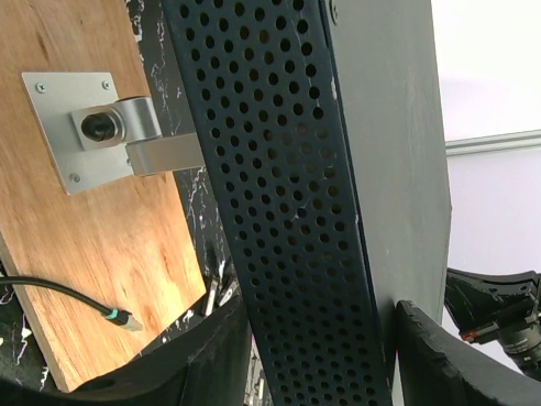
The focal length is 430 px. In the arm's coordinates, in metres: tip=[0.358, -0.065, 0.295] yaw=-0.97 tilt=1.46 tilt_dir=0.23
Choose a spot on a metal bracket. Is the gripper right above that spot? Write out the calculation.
Metal bracket: at (105, 138)
Spot straight below the gripper: left of the picture
Error right in the picture ≈ 0.099 m
Error up in the picture ≈ 0.175 m
Picture right, in the arm's axes = (cos(yaw), sin(yaw)) = (cos(-0.97), sin(-0.97)) = (0.565, -0.825)
Picture up, in the arm's axes = (-sin(yaw), cos(yaw)) = (0.825, 0.565)
Move = error right × picture right + error up × picture up = 0.099 × (0.565, -0.825) + 0.175 × (0.825, 0.565) = (0.200, 0.017) m
New position = tip + move = (0.358, -0.065) + (0.200, 0.017) = (0.558, -0.048) m
Distance to move = √(0.200² + 0.017²) = 0.201 m
Lined up (within 0.02 m)? 0.201 ≥ 0.02, so no
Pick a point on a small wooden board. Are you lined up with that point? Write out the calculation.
Small wooden board: at (112, 241)
Spot straight below the gripper: left of the picture
Error right in the picture ≈ 0.167 m
Error up in the picture ≈ 0.110 m
Picture right, in the arm's axes = (cos(yaw), sin(yaw)) = (cos(-0.97), sin(-0.97)) = (0.565, -0.825)
Picture up, in the arm's axes = (-sin(yaw), cos(yaw)) = (0.825, 0.565)
Move = error right × picture right + error up × picture up = 0.167 × (0.565, -0.825) + 0.110 × (0.825, 0.565) = (0.185, -0.076) m
New position = tip + move = (0.358, -0.065) + (0.185, -0.076) = (0.543, -0.141) m
Distance to move = √(0.185² + (-0.076)²) = 0.200 m
Lined up (within 0.02 m)? 0.200 ≥ 0.02, so no
